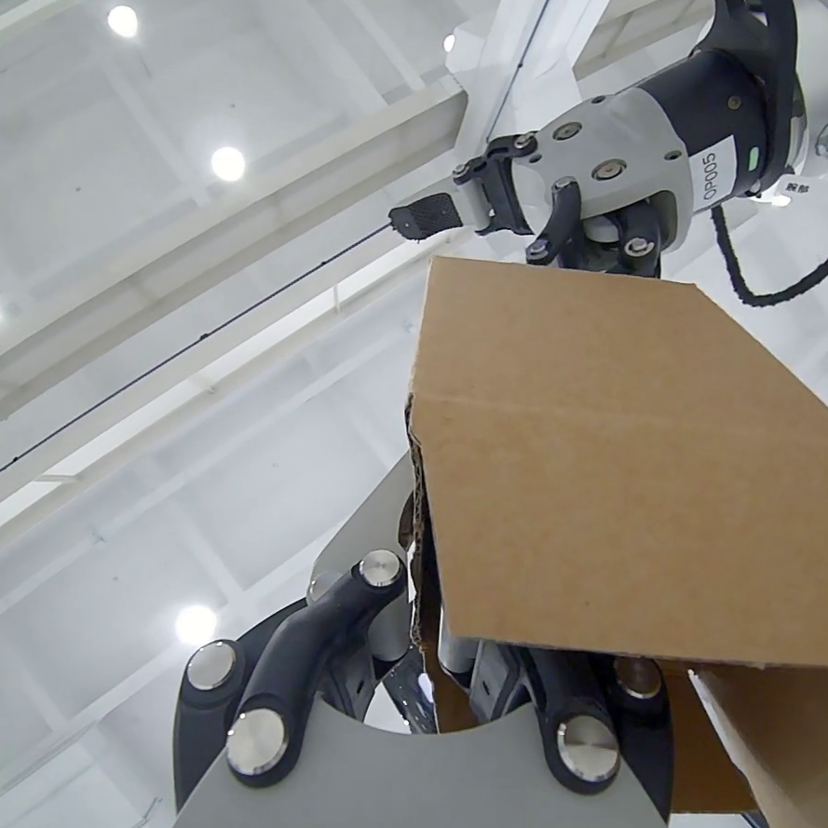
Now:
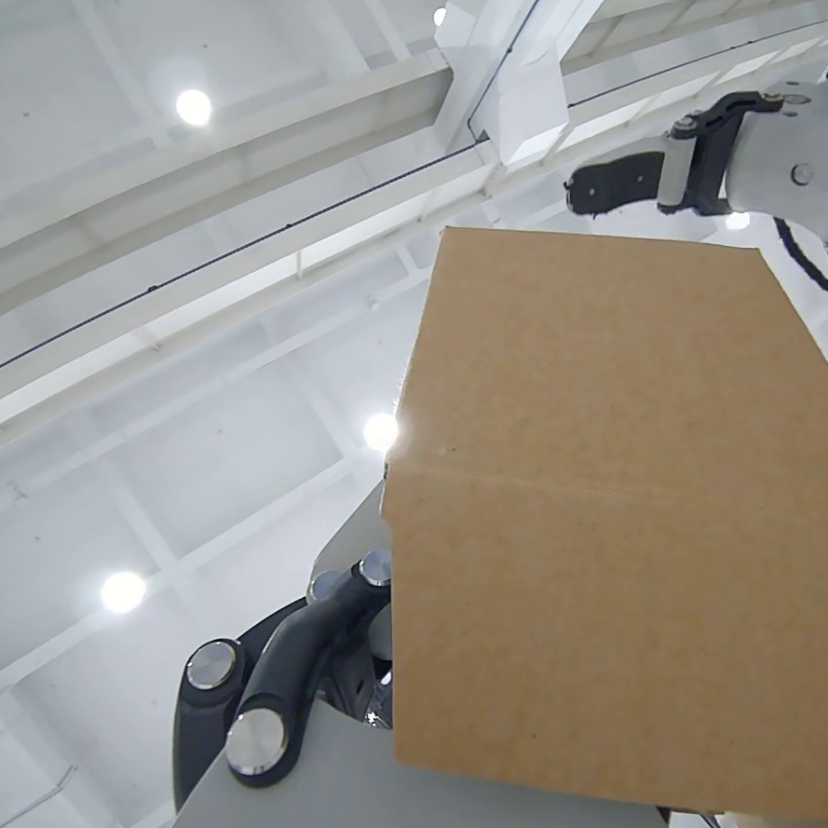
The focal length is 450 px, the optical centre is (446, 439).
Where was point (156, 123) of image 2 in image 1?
[196, 183]
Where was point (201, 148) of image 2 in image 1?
[238, 201]
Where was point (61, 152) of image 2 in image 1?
[113, 219]
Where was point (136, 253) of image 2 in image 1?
[188, 305]
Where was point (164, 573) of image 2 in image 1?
[232, 604]
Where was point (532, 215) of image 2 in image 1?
hidden
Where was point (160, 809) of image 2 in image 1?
out of view
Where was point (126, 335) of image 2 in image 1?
[184, 382]
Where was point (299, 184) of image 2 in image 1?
[331, 223]
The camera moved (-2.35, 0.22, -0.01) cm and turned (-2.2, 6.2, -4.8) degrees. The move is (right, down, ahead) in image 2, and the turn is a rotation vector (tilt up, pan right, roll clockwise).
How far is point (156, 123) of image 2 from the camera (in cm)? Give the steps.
Match in image 1: (196, 183)
Lens distortion: too large to triangulate
Estimated depth ≈ 298.5 cm
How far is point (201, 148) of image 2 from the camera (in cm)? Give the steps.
Match in image 1: (238, 201)
Lens distortion: too large to triangulate
Estimated depth ≈ 279.4 cm
